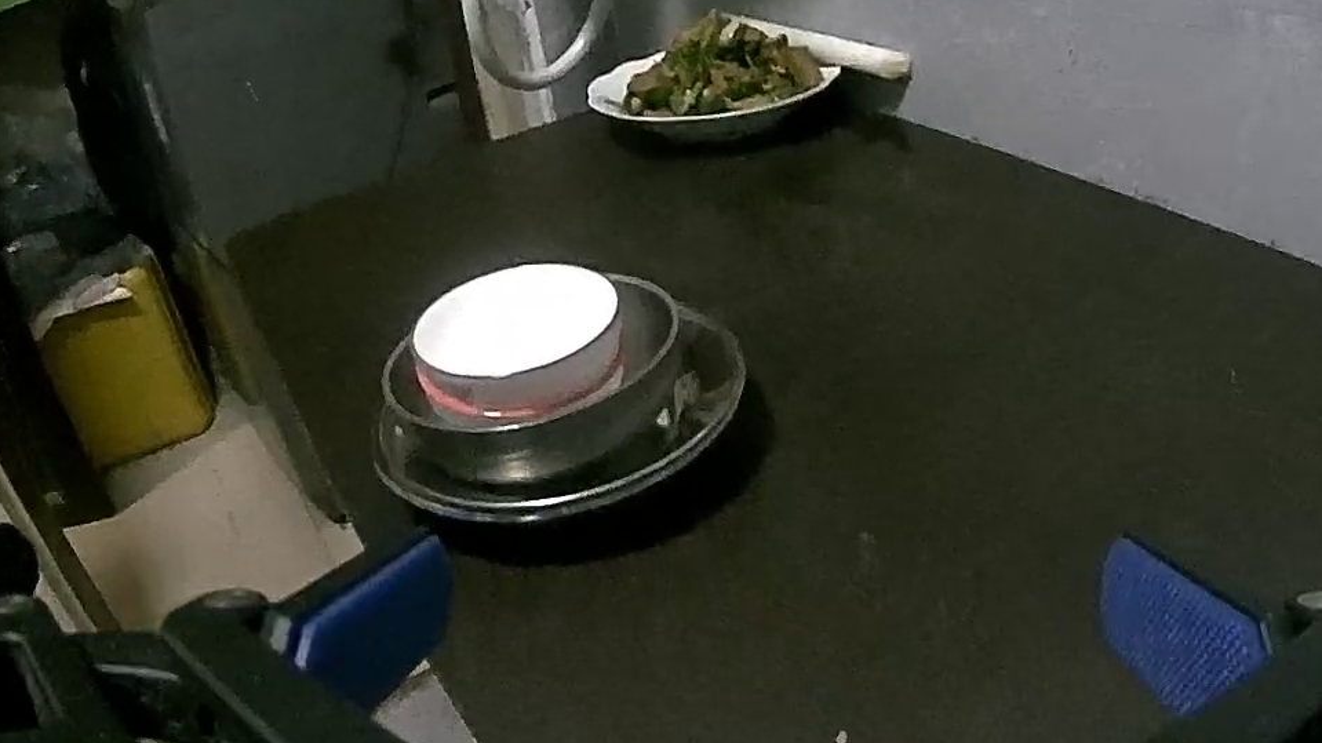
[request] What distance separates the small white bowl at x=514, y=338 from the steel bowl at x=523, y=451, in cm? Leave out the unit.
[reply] 4.5
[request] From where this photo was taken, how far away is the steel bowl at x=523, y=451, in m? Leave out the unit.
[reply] 0.385
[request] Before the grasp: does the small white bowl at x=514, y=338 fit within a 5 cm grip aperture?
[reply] Nope
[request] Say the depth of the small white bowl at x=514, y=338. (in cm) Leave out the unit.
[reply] 39.9
